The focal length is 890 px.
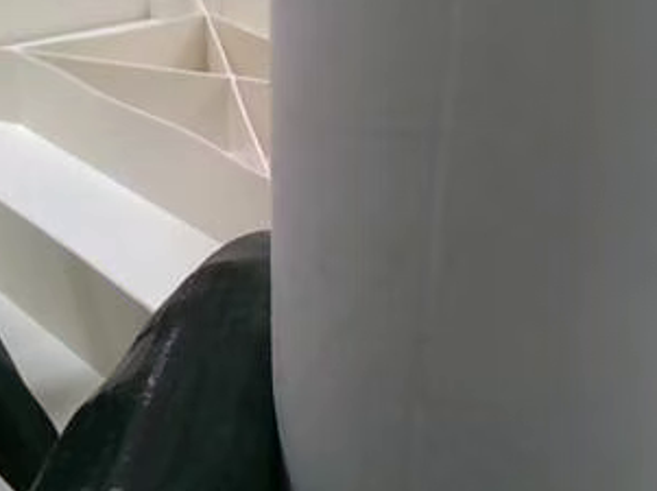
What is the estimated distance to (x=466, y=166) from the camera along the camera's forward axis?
51 mm

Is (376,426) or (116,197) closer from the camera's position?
(376,426)

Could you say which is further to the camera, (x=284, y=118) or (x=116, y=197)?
(x=116, y=197)

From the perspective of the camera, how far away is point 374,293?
5.5 centimetres

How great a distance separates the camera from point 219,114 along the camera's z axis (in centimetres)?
36.0

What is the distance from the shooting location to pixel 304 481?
62mm

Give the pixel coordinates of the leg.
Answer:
(568, 180)

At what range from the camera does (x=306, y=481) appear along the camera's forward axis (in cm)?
6.2

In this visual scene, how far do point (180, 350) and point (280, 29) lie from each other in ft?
0.078

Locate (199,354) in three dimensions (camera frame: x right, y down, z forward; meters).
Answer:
(-0.009, 0.008, 0.063)

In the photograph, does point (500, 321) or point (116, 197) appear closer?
point (500, 321)

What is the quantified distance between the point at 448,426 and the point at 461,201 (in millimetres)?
14

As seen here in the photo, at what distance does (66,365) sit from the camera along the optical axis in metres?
0.264

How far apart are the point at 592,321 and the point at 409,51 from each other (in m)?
0.020

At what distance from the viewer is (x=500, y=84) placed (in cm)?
5.1

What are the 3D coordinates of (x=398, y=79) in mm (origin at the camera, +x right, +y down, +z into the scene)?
(4, -10, 53)

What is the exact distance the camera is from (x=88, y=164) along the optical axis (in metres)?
0.355
